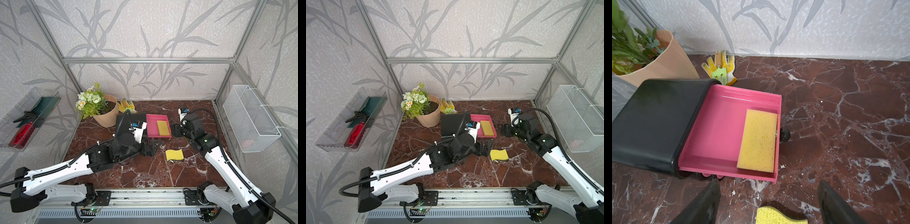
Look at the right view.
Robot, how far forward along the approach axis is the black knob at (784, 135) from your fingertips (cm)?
15 cm
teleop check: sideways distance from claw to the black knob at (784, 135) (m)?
right by 0.03 m
